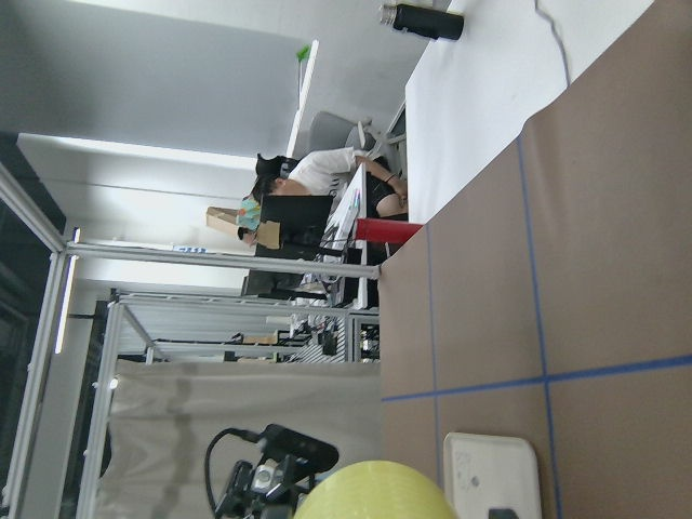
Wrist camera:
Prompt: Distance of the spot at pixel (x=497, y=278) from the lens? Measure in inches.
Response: 33.3 inches

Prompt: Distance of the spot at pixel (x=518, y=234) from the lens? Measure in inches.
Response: 31.7 inches

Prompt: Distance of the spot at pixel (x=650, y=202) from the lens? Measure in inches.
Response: 22.3 inches

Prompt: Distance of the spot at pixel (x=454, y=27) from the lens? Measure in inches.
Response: 55.3 inches

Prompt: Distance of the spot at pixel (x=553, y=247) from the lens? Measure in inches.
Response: 28.4 inches

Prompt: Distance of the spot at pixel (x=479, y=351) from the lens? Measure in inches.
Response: 34.6 inches

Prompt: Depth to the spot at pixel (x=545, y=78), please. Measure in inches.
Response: 39.6 inches

